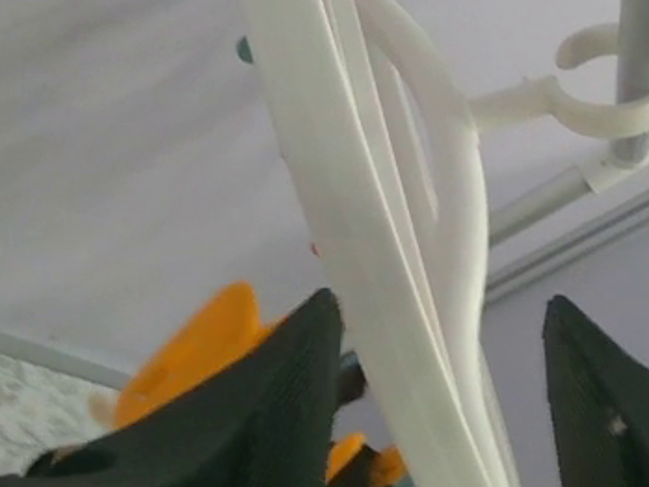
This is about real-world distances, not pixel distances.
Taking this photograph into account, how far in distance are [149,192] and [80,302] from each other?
0.161 m

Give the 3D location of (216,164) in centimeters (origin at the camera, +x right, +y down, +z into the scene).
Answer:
(-8.6, -6.6, 68.4)

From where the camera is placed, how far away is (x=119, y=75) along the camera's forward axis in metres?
0.571

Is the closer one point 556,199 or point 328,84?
point 328,84

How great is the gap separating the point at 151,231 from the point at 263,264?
0.466ft

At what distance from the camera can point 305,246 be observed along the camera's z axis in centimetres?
83.4

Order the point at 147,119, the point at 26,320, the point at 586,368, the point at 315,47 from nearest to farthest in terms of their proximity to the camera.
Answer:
the point at 586,368 < the point at 315,47 < the point at 147,119 < the point at 26,320

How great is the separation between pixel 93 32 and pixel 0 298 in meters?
0.308

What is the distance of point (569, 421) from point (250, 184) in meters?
0.629

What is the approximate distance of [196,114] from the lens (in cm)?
62.5

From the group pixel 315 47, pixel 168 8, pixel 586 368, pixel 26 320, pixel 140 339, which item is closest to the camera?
pixel 586 368

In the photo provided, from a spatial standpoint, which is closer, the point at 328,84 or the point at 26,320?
the point at 328,84

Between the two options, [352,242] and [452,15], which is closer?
[352,242]

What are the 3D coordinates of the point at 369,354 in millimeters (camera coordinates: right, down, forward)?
(12, 27, 197)

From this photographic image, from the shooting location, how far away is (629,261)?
0.995 m

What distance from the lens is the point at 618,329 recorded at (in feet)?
3.184

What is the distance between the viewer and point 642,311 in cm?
96.5

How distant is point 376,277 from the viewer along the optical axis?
0.191 metres

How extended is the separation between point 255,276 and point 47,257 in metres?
0.211

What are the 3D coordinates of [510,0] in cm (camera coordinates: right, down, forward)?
(15.1, -19.7, 62.7)

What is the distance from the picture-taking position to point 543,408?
3.217ft

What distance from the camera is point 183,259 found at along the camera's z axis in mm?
785

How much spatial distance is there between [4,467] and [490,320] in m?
0.602
